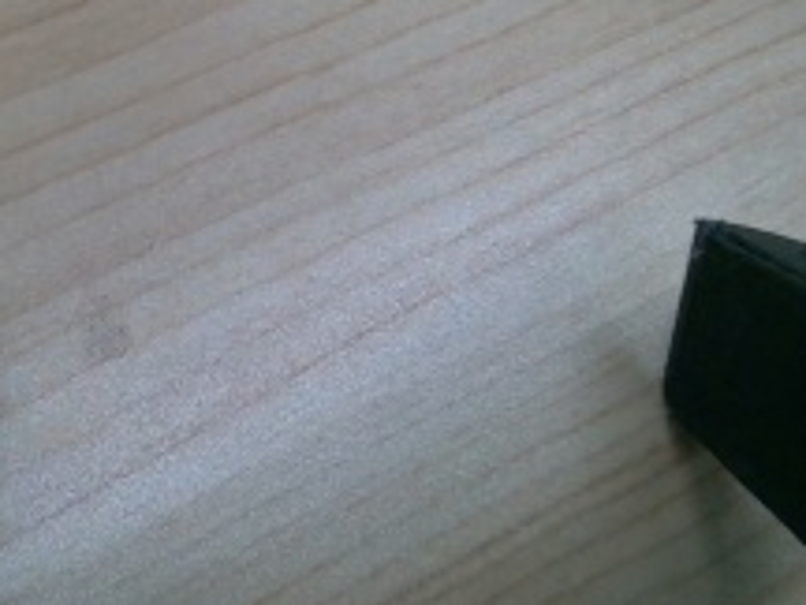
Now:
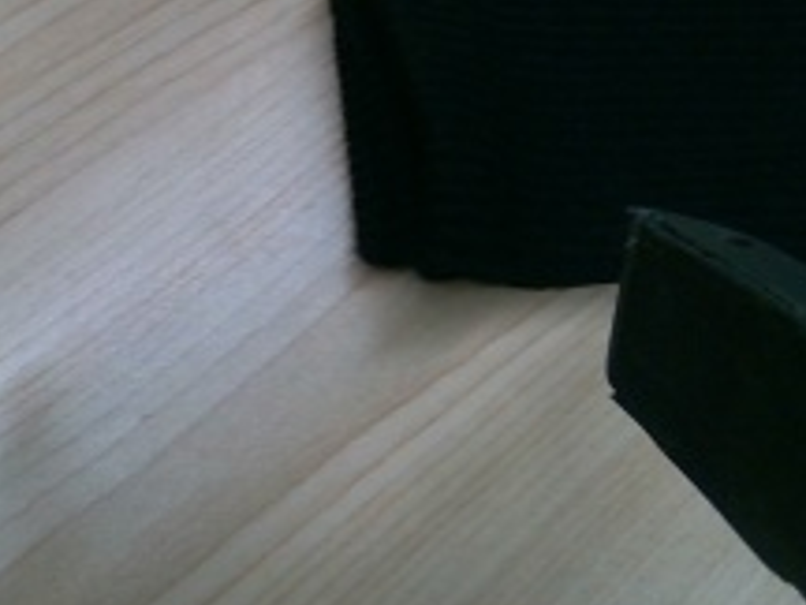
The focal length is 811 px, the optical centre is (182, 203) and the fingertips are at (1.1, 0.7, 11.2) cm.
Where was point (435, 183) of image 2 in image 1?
out of view
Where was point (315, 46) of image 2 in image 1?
out of view
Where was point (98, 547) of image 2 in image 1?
out of view
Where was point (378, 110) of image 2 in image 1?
out of view
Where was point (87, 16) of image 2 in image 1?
out of view
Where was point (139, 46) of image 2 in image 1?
[718, 35]
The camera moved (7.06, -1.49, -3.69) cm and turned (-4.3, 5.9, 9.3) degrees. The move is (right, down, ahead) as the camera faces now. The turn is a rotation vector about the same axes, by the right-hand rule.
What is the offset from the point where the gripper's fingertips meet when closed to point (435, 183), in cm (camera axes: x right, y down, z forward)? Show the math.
In image 1: out of view, so can't triangulate
Depth: about 14.8 cm
Right of the camera = (x - centre x) * depth / focal length = (435 - 182) * 14.8 / 811 = 4.6 cm
Down from the camera = (y - centre y) * depth / focal length = (183 - 203) * 14.8 / 811 = -0.4 cm
From the fingertips = (right, down, depth) - fingertips = (4.6, -0.4, 14.8) - (1.1, 0.7, 11.2) = (3.5, -1.1, 3.6) cm
Between the fingers? no
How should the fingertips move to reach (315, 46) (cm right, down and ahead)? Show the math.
In image 1: out of view, so can't triangulate
Depth: about 16.2 cm
Right of the camera = (x - centre x) * depth / focal length = (315 - 182) * 16.2 / 811 = 2.7 cm
Down from the camera = (y - centre y) * depth / focal length = (46 - 203) * 16.2 / 811 = -3.1 cm
From the fingertips = (right, down, depth) - fingertips = (2.7, -3.1, 16.2) - (1.1, 0.7, 11.2) = (1.6, -3.8, 5.0) cm
Between the fingers? no
